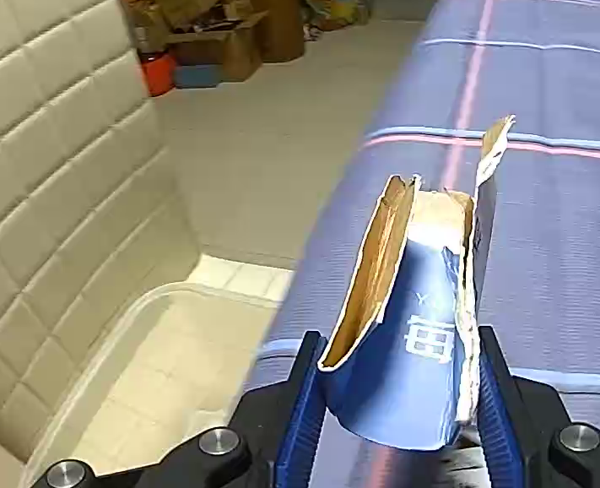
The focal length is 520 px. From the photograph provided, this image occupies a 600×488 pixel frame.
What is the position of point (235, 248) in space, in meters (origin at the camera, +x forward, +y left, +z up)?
(1.461, 0.185, -0.014)

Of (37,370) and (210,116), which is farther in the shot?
(210,116)

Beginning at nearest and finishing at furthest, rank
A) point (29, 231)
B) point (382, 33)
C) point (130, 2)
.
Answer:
1. point (29, 231)
2. point (130, 2)
3. point (382, 33)

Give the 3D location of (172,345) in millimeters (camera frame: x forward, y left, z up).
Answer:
(506, 130, -102)

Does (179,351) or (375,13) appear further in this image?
(375,13)

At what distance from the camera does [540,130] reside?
305mm

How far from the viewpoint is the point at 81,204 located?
1.715 feet

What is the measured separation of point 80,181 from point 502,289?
449 mm

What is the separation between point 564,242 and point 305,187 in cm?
139.7

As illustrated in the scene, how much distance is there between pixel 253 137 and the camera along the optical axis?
1.89m

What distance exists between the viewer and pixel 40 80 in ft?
1.47

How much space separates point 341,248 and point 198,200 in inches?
57.04

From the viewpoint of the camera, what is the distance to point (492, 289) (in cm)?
22.0

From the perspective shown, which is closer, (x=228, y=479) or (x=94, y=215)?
(x=228, y=479)

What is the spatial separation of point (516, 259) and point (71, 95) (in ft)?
1.48

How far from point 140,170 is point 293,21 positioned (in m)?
1.95

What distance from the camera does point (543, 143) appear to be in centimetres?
29.2

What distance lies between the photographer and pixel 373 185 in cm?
29.2

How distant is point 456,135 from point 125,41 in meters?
0.39

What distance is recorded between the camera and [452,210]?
0.13 metres

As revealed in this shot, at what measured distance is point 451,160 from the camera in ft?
0.97

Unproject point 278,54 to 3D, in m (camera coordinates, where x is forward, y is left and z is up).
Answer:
(2.338, 0.125, 0.886)

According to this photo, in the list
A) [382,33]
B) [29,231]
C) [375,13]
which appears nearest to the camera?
[29,231]
